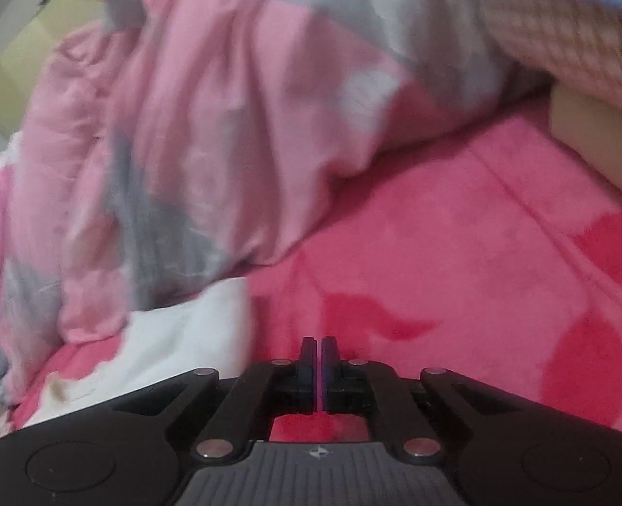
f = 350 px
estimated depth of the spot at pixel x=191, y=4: 22.5 cm
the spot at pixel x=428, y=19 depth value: 17.3 cm
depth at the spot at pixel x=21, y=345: 40.2 cm
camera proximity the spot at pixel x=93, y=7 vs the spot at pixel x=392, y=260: The spot at pixel x=392, y=260
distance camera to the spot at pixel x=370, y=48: 19.3 cm
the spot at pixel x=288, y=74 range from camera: 20.7 cm
